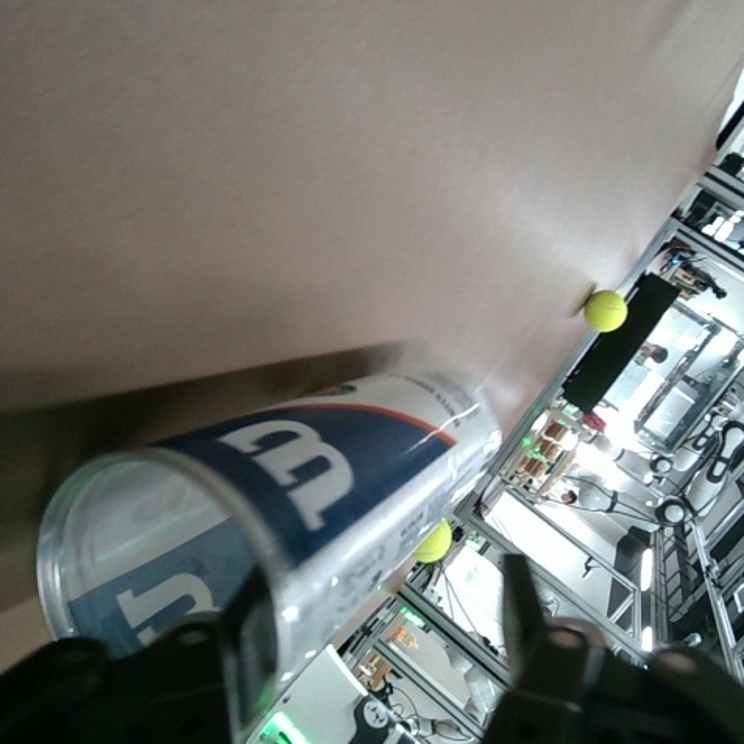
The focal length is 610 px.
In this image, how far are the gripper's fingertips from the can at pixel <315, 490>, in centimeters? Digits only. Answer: 4.1
